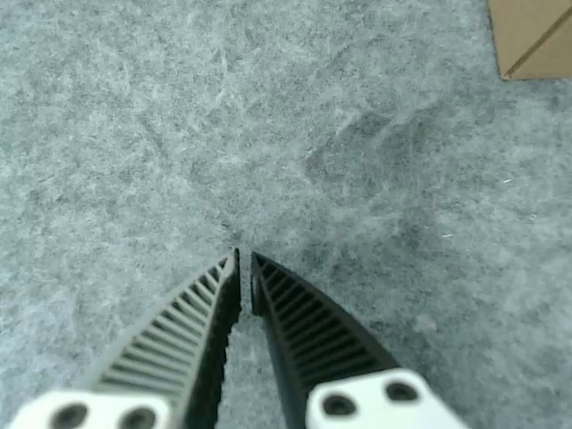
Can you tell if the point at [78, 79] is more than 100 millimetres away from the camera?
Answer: yes
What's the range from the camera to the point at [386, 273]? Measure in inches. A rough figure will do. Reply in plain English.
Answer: In camera coordinates, the point at [386, 273] has a depth of 6 inches.
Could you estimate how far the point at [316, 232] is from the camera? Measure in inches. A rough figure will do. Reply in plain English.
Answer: Looking through the camera, the point at [316, 232] is about 6 inches away.
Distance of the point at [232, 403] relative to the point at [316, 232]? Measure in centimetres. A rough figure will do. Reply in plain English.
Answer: The estimated distance from the point at [232, 403] to the point at [316, 232] is 7 centimetres.
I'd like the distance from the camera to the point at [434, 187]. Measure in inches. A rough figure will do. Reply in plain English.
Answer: The distance between the lens and the point at [434, 187] is 6 inches.
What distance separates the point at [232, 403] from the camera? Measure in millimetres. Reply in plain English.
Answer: The distance between the lens and the point at [232, 403] is 140 millimetres.
